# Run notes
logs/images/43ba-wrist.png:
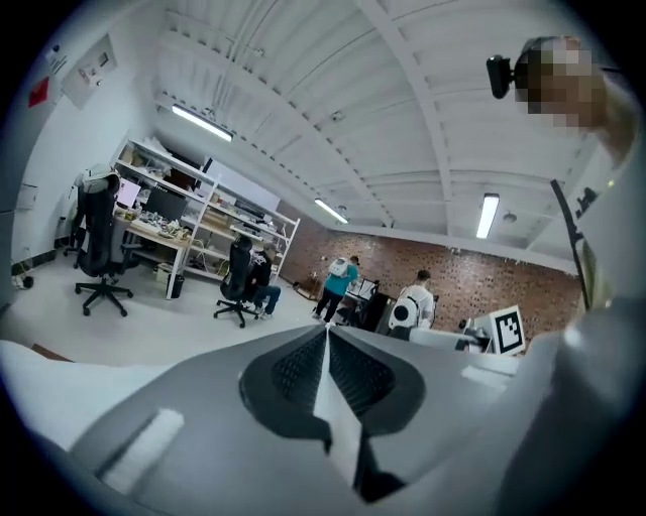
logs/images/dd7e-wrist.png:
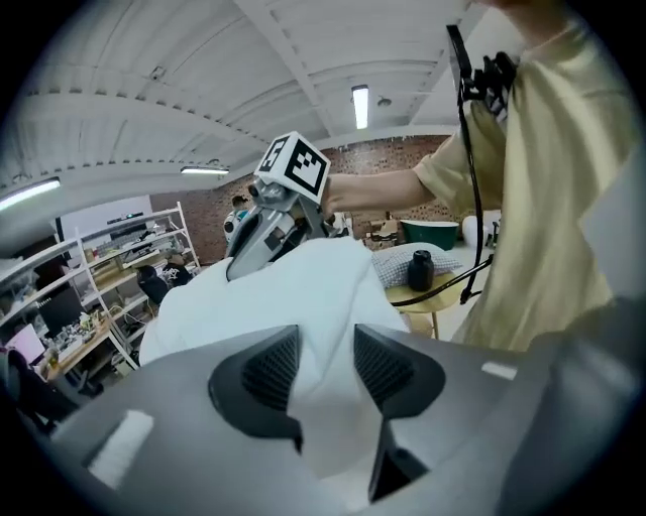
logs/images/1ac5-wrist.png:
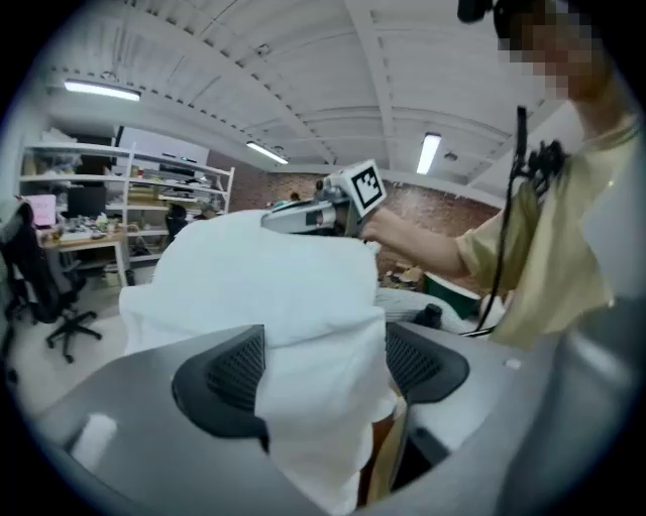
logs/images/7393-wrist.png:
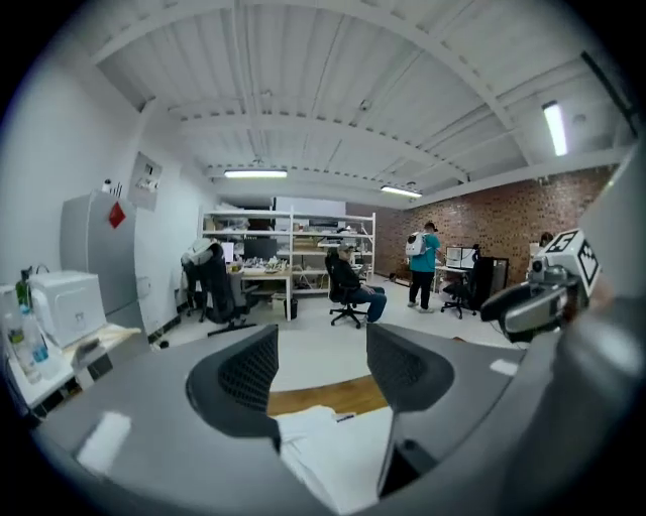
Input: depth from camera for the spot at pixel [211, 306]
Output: 1.13 metres, roughly.
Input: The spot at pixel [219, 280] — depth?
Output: 1.16 metres, roughly.
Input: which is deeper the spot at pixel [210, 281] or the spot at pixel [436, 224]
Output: Farther: the spot at pixel [436, 224]
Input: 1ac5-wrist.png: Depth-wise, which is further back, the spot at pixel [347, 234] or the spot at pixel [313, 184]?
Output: The spot at pixel [313, 184] is more distant.
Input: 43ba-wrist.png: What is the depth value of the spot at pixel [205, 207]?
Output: 1.90 metres.
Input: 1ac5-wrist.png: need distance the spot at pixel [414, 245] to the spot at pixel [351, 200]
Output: Approximately 0.14 metres.
